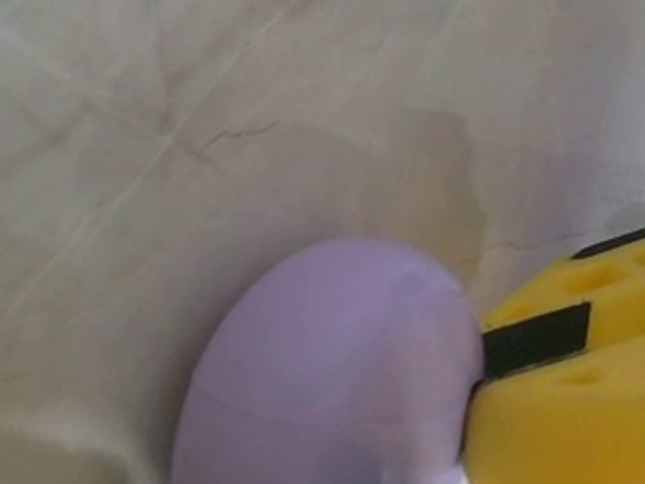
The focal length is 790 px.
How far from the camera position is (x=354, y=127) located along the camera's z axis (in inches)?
4.20

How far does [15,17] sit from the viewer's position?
6.9 centimetres

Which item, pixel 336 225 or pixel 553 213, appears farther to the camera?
pixel 553 213

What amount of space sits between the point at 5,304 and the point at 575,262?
0.100m

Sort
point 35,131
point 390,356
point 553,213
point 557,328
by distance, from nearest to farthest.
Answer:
point 35,131 → point 390,356 → point 557,328 → point 553,213

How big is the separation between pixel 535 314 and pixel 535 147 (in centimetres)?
3.7

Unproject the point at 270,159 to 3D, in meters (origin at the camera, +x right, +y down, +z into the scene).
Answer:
(-0.006, -0.010, 0.096)

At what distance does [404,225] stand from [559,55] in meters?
0.049

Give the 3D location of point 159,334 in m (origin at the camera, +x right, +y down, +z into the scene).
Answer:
(-0.019, 0.011, 0.090)

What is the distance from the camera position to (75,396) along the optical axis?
83 mm

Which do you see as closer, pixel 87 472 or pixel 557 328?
pixel 87 472

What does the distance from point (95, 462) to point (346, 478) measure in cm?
2.8

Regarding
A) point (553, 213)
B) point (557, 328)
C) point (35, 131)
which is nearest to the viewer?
point (35, 131)

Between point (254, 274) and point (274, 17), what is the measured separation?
3.1 centimetres

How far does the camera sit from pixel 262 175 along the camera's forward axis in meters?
0.096

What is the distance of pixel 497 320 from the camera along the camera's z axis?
12.5cm

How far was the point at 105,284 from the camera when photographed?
0.272ft

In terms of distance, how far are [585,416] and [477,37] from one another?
60 mm

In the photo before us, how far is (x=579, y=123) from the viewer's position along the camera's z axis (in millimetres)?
157

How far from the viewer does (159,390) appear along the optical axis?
92mm

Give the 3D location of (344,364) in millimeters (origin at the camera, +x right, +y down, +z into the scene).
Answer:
(2, 14, 89)

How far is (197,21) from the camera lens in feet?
0.274

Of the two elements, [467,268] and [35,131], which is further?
[467,268]
